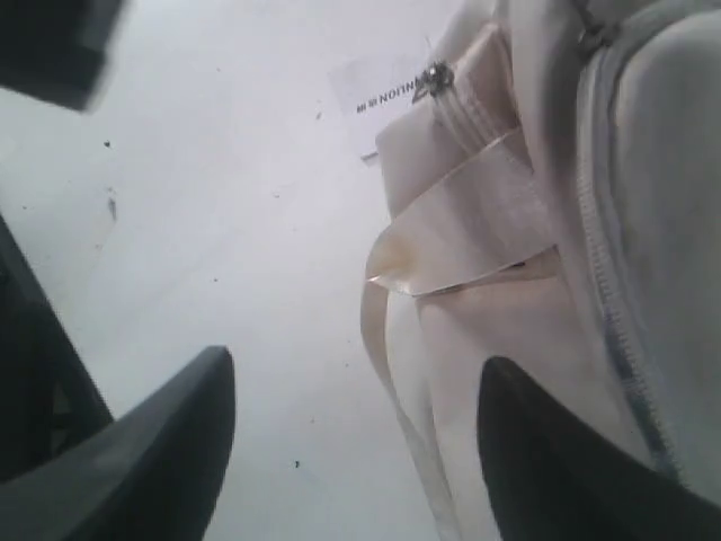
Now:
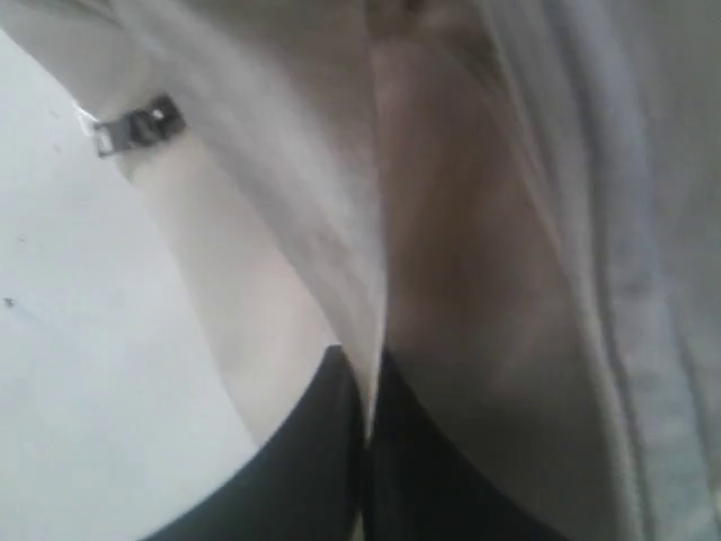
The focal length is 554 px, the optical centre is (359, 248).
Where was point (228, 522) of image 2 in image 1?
on the gripper
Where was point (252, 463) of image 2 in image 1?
on the gripper
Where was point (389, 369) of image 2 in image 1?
on the gripper
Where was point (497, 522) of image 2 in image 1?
on the gripper
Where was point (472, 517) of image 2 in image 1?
on the gripper
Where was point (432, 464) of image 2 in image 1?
on the gripper
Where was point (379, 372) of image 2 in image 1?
on the gripper
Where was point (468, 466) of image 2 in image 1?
on the gripper
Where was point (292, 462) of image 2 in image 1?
on the gripper
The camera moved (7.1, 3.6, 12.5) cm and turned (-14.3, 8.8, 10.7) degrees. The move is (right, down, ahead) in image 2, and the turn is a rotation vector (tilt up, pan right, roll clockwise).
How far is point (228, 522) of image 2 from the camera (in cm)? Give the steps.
Match in image 1: it moves with the camera, so can't triangulate
Depth by eye ≈ 6.0 cm
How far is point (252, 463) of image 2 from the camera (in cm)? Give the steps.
Match in image 1: it moves with the camera, so can't triangulate
Depth by eye ≈ 7.5 cm
